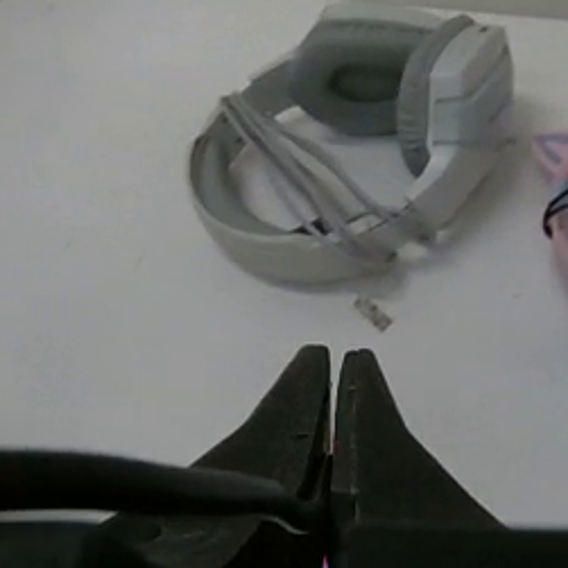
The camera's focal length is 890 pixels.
Is the headphones near (412, 75) small enough across to fit a 90 mm opening?
No.
Next, the distance between the headphones near (412, 75) and the small cat ear near (555, 148).
104 mm
